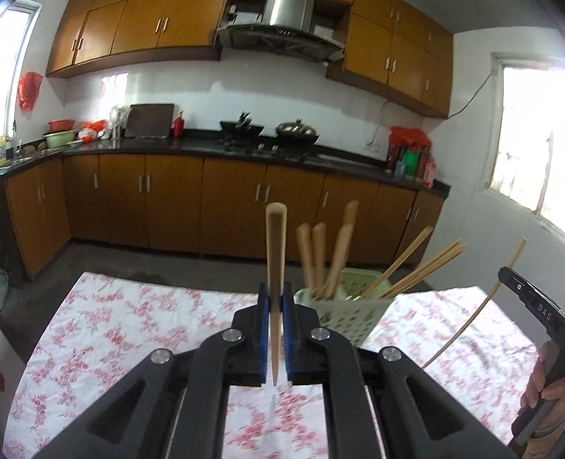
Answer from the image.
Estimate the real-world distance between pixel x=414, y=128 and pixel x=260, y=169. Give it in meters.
1.6m.
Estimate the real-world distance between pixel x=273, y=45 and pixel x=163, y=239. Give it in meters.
1.6m.
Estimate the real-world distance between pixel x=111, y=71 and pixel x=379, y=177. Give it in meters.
2.4m.
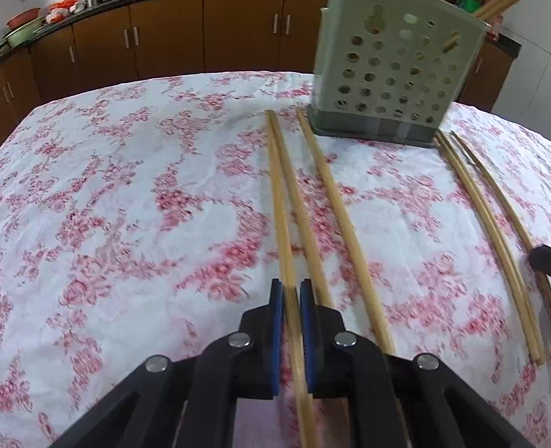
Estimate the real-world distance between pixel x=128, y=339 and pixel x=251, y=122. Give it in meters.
0.2m.
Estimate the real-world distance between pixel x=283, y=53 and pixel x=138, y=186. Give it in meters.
1.3m.
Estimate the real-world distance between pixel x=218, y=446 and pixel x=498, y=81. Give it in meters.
2.1m.
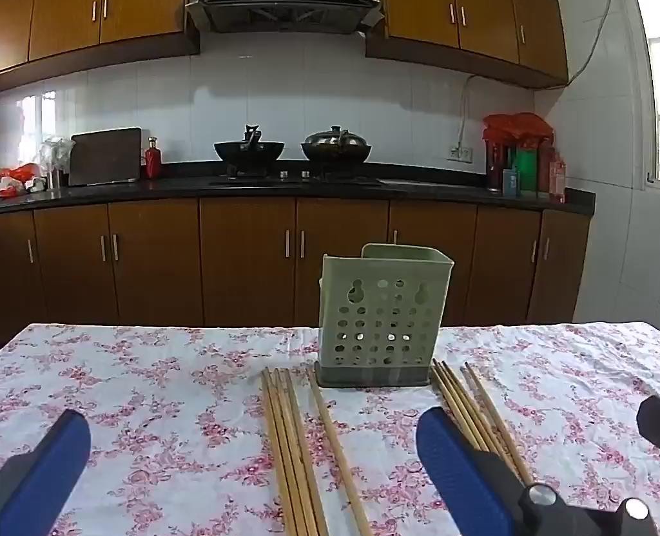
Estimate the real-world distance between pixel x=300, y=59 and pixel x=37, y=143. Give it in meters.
1.5m.
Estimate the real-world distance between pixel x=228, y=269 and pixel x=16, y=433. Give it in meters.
1.3m.
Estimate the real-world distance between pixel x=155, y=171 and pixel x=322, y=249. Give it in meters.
1.0m.
